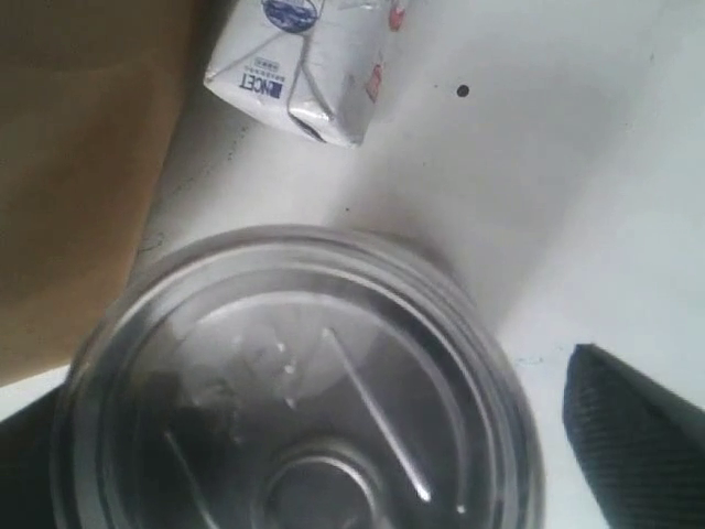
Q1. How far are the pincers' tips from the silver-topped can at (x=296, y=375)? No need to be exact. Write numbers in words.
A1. Thirty-seven millimetres

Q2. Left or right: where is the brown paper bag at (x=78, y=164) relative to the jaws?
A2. Left

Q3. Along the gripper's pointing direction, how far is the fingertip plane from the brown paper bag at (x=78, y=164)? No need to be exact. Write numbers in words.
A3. Thirty-eight millimetres

